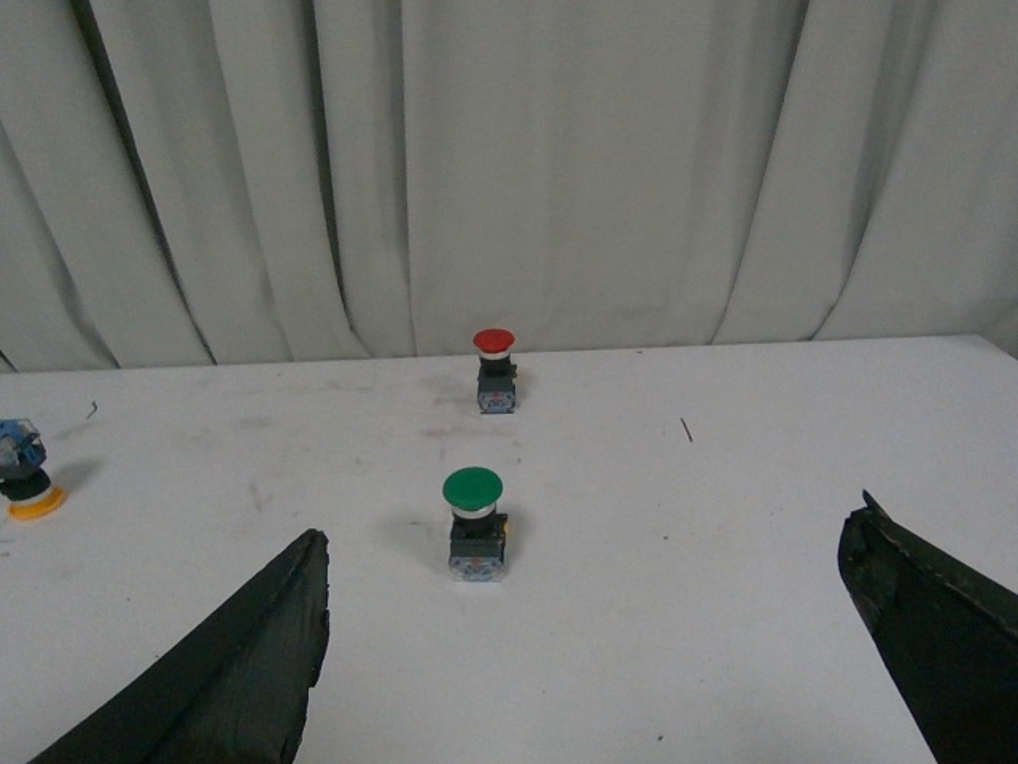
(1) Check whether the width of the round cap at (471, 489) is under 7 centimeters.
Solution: yes
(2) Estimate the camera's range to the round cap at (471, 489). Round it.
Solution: 40 centimeters
